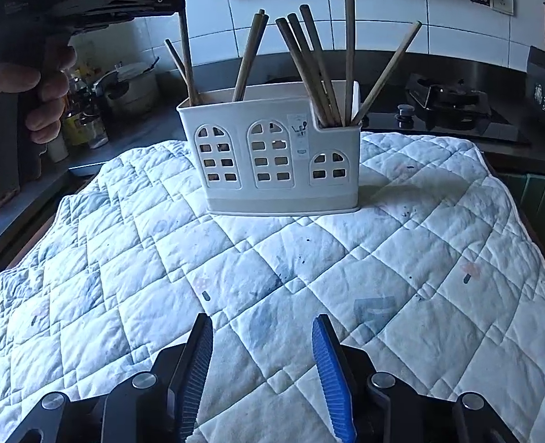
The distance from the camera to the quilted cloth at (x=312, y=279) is 11.4 in.
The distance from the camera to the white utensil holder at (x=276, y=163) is 13.3 in.
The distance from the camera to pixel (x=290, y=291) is 11.0 in.
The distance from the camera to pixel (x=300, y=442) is 6.7 in.
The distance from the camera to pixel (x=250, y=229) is 14.2 in.
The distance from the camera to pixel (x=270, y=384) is 8.3 in.
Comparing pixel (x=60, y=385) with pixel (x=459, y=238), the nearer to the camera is pixel (x=60, y=385).
